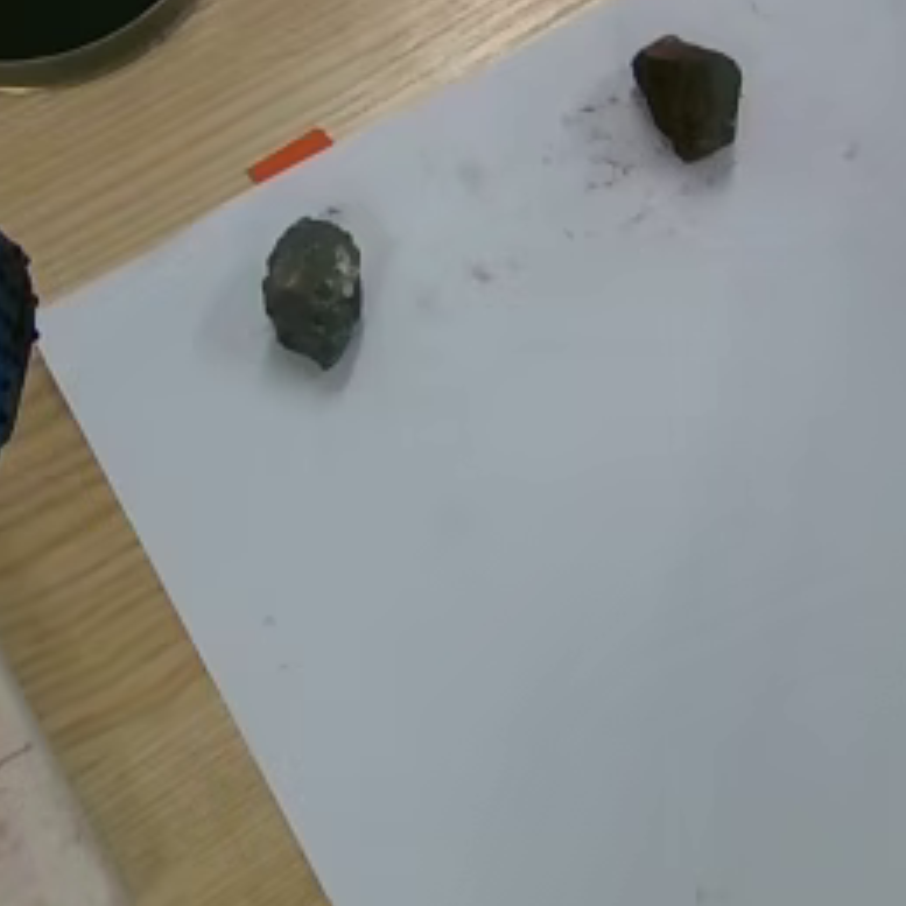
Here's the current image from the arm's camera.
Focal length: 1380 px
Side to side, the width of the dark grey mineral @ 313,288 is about 20 millimeters.
